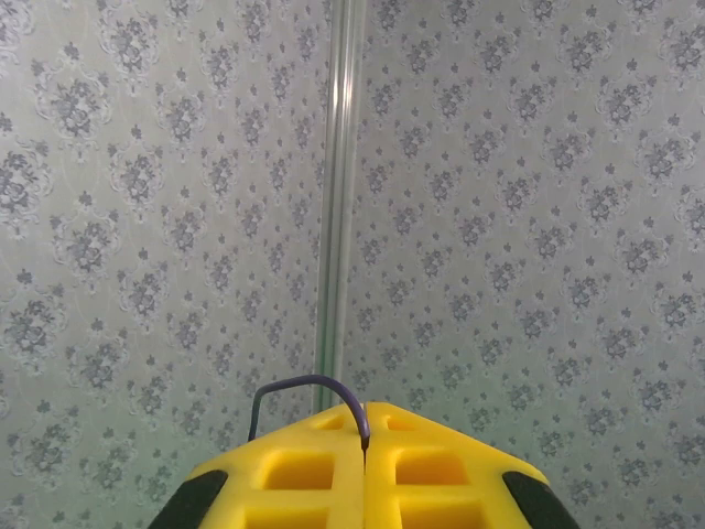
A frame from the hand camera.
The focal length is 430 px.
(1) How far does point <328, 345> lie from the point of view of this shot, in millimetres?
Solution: 842 millimetres.
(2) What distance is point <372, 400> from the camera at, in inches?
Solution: 33 inches.
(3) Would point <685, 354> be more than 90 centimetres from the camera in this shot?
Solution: No.
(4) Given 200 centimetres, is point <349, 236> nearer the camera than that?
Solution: Yes.
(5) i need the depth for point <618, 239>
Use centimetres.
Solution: 59 centimetres.
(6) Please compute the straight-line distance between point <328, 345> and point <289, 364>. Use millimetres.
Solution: 99 millimetres.
